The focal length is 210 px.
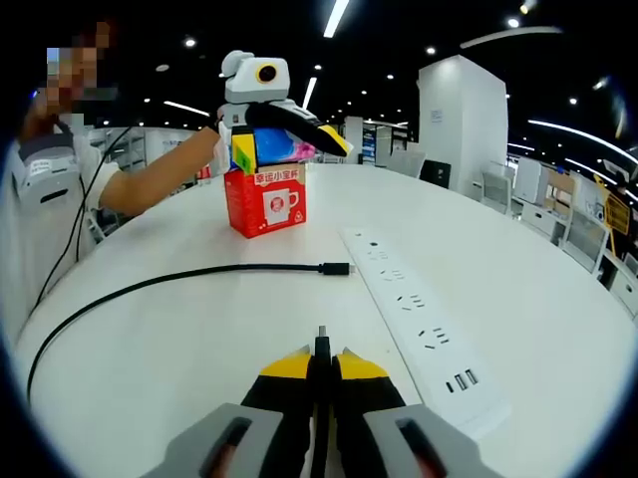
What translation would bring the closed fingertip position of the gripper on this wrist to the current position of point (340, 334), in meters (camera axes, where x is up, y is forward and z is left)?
(-0.005, 0.016, -0.003)

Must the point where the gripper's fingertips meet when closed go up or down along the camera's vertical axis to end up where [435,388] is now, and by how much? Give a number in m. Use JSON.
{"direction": "down", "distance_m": 0.030}

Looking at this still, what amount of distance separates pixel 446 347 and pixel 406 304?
55mm

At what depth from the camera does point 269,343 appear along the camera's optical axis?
0.135m

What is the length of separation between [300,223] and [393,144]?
612.6 centimetres

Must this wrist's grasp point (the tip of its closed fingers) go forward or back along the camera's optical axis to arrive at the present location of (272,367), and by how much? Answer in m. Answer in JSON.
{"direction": "back", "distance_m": 0.045}

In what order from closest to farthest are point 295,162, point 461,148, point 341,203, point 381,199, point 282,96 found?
point 282,96 < point 295,162 < point 341,203 < point 381,199 < point 461,148

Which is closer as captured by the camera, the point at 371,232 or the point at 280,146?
the point at 280,146

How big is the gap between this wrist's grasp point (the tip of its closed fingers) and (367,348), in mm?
24

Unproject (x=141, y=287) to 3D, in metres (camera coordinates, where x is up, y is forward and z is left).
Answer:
(-0.042, 0.175, 0.208)

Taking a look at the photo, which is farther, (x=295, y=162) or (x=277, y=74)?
(x=295, y=162)

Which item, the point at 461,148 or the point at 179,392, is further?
the point at 461,148

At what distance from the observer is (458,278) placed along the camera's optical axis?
202mm

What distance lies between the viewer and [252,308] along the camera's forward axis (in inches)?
6.54

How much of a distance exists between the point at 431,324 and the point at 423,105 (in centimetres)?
364.6

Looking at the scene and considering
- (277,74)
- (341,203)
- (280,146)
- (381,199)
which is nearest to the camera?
(277,74)

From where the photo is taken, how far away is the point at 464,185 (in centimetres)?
213.6

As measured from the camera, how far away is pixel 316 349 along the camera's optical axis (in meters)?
0.114

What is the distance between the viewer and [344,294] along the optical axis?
185 mm

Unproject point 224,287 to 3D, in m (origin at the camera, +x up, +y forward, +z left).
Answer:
(-0.036, 0.190, 0.094)

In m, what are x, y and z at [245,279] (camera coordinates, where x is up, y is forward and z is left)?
(-0.029, 0.203, 0.076)

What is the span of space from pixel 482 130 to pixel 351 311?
3092mm

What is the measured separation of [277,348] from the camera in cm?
13.1

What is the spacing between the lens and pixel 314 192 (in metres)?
0.565

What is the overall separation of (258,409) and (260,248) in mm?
225

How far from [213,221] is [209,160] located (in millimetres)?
117

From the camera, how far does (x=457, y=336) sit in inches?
5.18
